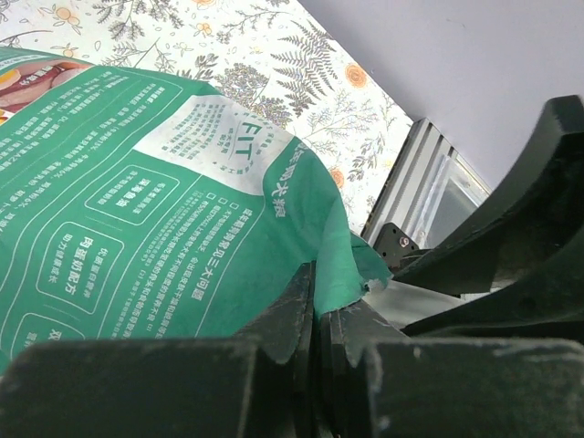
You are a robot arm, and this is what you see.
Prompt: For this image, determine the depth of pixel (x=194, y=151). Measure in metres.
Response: That's 0.193 meters.

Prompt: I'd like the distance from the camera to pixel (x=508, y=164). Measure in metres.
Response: 0.636 meters or so.

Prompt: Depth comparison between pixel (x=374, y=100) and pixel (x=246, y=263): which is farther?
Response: I think pixel (x=374, y=100).

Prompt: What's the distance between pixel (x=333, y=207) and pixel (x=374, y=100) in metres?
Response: About 0.494 meters apart.

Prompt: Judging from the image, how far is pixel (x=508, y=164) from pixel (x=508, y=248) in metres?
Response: Approximately 0.560 meters.

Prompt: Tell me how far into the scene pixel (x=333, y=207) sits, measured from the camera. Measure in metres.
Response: I'd say 0.148 meters.

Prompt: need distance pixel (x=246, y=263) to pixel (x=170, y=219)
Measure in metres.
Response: Straight line: 0.038 meters.

